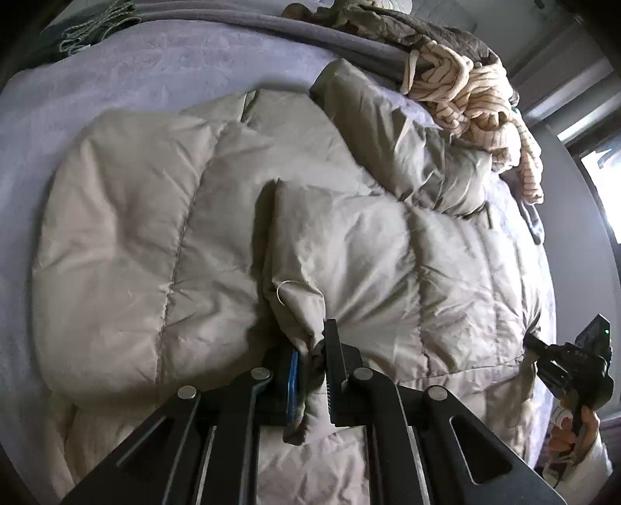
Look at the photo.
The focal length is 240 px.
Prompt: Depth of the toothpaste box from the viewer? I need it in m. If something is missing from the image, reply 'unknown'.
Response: unknown

Prompt: At what distance from the camera does the spot at pixel (498,263) appear? I need it in m.
Response: 0.191 m from the camera.

Prompt: checking depth order, the cream striped knit garment or the spot at pixel (235,223) nearer the camera? If something is missing from the image, reply 'unknown'.
Response: The spot at pixel (235,223) is closest.

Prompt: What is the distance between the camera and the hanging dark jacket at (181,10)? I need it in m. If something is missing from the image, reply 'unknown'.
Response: unknown

